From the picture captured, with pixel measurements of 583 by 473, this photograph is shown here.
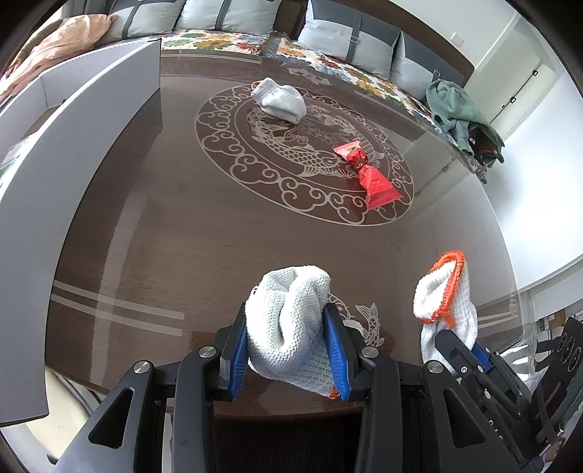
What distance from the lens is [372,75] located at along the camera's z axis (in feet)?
2.992

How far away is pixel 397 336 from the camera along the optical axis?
8.15 inches

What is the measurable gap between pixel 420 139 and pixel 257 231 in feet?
1.784

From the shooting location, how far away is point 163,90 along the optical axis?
0.885ft

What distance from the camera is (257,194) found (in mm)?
228

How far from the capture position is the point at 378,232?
25.7cm

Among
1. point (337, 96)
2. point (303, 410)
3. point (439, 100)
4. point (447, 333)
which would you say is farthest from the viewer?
point (439, 100)

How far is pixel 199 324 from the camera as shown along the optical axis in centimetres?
16.2

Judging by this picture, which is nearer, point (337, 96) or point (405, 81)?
point (337, 96)

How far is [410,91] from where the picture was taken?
968 mm

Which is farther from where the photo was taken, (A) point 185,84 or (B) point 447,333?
(A) point 185,84

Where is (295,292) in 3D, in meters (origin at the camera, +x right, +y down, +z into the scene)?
(0.005, 0.019, 0.104)

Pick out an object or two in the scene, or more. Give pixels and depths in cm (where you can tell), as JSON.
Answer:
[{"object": "grey container", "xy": [91, 153]}, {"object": "red wrapper", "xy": [368, 173], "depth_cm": 25.6}, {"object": "balled-up white knit glove", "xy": [288, 320], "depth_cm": 9.4}]

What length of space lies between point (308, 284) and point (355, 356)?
0.045 meters

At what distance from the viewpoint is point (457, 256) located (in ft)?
0.398

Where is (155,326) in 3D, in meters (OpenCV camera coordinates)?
(-0.103, 0.059, 0.149)

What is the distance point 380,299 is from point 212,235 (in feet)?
0.592

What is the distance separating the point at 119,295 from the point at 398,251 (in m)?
0.302
